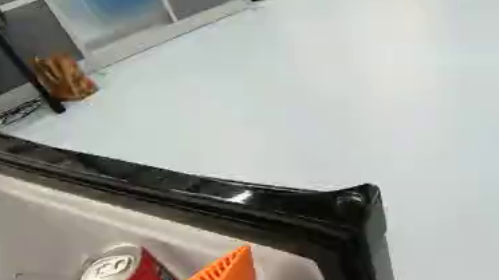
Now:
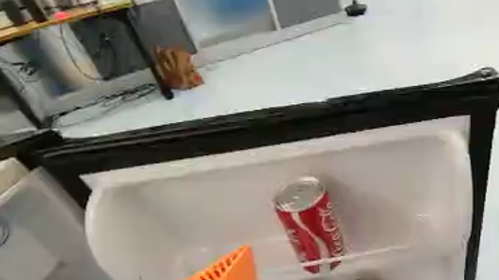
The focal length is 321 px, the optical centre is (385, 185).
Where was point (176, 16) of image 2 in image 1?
[52, 19]
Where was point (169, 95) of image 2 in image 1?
[60, 109]
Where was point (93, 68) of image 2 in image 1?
out of view
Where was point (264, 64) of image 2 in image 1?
[168, 61]
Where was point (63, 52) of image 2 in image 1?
out of view
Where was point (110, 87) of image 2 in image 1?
out of view
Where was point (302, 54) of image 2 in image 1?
[208, 45]
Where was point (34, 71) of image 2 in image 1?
out of view
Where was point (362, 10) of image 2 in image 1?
out of view
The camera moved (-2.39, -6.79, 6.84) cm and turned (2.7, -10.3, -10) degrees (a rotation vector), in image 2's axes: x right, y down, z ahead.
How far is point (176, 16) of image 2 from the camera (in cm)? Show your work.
Same point in image 1: (52, 19)
Lens distortion: too large to triangulate
Depth ≈ 286.9 cm
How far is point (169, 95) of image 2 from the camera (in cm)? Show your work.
Same point in image 1: (60, 109)
Lens distortion: too large to triangulate
Depth ≈ 264.1 cm
